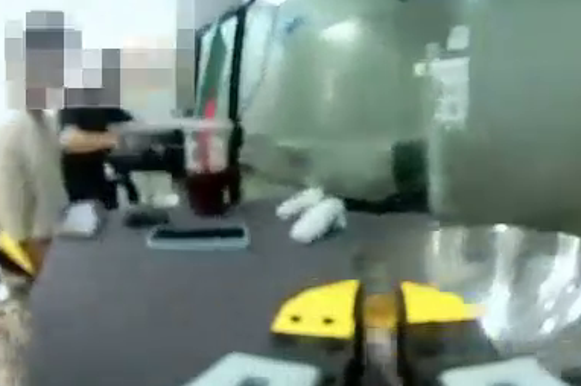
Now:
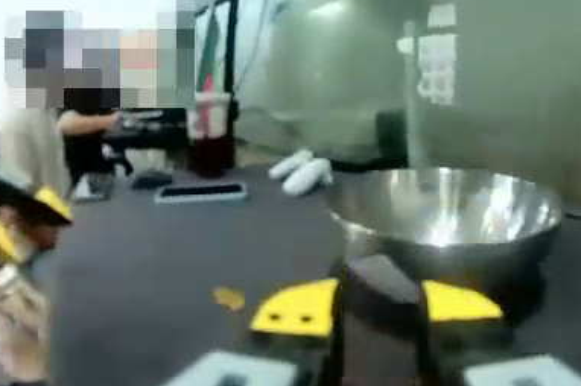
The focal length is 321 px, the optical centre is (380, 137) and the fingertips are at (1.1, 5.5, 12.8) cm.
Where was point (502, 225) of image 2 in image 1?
[565, 300]
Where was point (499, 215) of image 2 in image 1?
[562, 288]
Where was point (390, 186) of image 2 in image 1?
[429, 254]
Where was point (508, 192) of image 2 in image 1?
[573, 260]
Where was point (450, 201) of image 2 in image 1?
[504, 274]
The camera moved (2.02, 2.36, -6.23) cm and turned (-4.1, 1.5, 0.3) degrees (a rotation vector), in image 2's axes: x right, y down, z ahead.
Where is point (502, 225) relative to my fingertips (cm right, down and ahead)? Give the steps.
Same point in image 1: (565, 300)
Lens distortion: too large to triangulate
Estimated depth ≈ 26.3 cm
Right of the camera ≈ 10.9 cm
Down from the camera ≈ 7.9 cm
Offset = (right, down, depth) - fingertips = (10.9, 7.9, 26.3) - (1.1, 5.5, 12.8) = (9.8, 2.4, 13.5) cm
Is that point where the fingertips would close? no
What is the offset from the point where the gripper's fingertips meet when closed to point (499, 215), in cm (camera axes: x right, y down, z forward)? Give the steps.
Same point in image 1: (562, 288)
Lens distortion: too large to triangulate
Estimated depth ≈ 27.1 cm
Right of the camera ≈ 10.9 cm
Down from the camera ≈ 7.1 cm
Offset = (right, down, depth) - fingertips = (10.9, 7.1, 27.1) - (1.1, 5.5, 12.8) = (9.8, 1.6, 14.3) cm
Is that point where the fingertips would close? no
